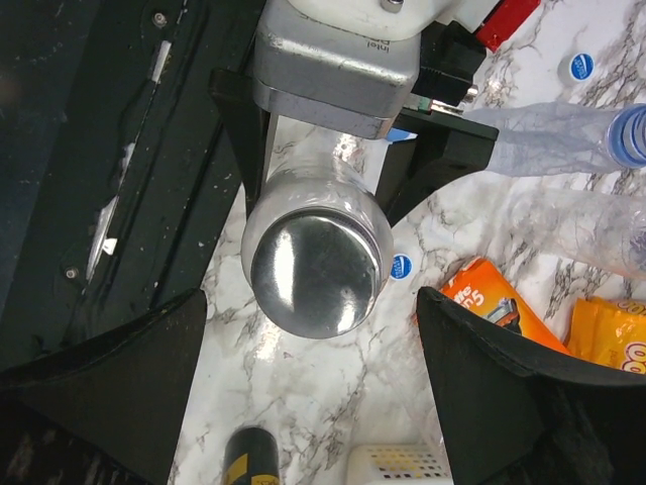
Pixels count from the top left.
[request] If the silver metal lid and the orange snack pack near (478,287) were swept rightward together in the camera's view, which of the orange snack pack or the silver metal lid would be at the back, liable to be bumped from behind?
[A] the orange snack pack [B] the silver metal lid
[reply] B
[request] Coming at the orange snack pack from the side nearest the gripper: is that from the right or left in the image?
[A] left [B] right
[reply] A
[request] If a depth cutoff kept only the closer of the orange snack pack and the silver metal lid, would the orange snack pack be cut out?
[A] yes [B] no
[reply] A
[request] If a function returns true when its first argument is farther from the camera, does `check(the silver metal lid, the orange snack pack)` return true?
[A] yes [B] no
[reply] B
